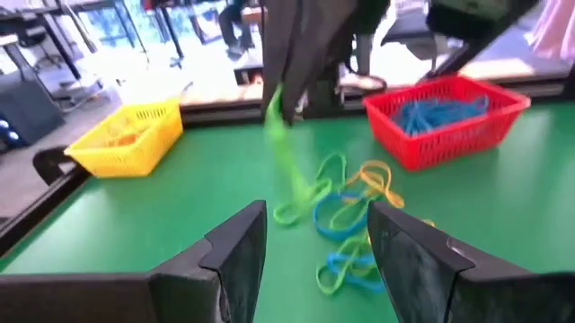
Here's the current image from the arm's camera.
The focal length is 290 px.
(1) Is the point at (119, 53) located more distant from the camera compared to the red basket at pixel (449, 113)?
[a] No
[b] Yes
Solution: b
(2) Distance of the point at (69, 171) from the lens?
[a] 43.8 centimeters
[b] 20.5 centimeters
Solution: a
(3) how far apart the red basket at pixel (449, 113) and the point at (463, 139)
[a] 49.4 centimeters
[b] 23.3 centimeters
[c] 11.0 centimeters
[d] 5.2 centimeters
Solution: d
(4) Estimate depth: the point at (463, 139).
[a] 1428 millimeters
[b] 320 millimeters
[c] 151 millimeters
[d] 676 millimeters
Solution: b
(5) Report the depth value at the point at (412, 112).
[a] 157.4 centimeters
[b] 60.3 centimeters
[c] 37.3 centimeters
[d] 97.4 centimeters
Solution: c
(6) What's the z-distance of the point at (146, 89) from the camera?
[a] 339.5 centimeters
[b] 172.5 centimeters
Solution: a
